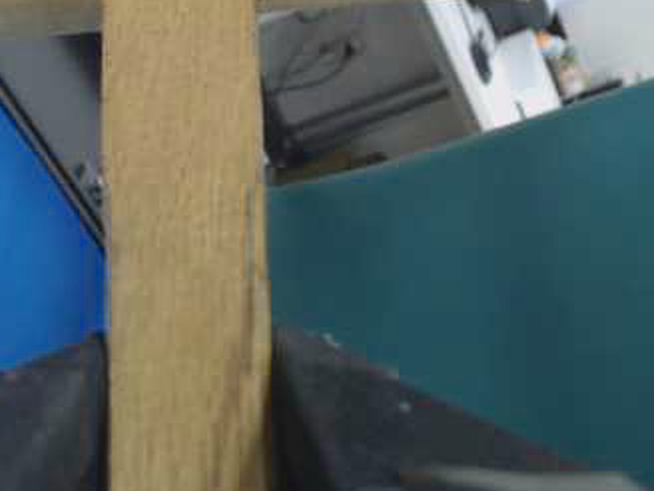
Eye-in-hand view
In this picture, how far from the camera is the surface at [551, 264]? 0.630 m
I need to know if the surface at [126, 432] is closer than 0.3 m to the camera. Yes
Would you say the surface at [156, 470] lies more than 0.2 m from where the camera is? No
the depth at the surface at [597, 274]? 0.613 m
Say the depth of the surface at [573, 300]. 0.609 m
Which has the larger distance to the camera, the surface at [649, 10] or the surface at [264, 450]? The surface at [649, 10]
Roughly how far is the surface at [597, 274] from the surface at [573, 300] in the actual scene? 0.017 m
